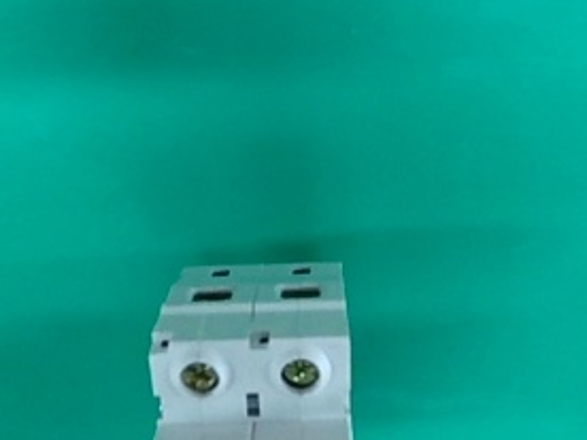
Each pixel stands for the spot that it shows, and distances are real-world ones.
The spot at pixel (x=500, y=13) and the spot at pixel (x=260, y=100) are 58 mm apart.
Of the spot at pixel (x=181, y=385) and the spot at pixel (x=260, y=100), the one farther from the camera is the spot at pixel (x=260, y=100).
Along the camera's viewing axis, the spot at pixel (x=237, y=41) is 186 mm out.
